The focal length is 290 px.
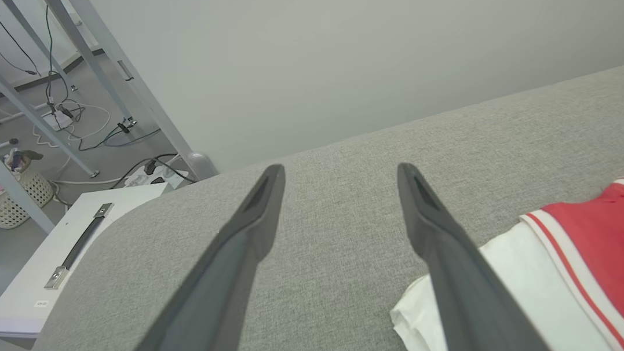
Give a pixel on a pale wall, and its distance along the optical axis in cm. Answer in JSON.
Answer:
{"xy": [365, 29], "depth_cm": 44.8}

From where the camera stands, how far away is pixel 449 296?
2.55 inches

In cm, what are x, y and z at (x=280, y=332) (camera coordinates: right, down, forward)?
(-2.1, 10.5, 19.8)

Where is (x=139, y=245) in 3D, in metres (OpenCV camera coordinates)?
(-0.177, 0.072, 0.303)

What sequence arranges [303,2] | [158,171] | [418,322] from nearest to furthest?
[418,322], [303,2], [158,171]

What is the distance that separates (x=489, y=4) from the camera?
42.6cm

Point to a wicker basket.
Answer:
[3, 208]

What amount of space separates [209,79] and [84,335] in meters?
0.393

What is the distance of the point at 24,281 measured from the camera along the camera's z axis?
0.572m

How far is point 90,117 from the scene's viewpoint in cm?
157.5

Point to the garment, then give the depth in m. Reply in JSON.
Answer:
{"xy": [597, 256], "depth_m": 0.168}

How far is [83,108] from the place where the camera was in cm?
170.1

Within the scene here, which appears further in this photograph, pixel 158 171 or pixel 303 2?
pixel 158 171

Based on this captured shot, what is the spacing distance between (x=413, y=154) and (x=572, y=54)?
51.0cm

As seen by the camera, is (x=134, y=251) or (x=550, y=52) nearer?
(x=134, y=251)

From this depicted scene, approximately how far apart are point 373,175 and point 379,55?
30.0 centimetres

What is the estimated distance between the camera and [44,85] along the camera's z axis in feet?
7.344

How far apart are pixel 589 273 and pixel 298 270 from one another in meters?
0.195

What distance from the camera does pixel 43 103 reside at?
185.8 centimetres

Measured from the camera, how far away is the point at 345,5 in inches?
16.48
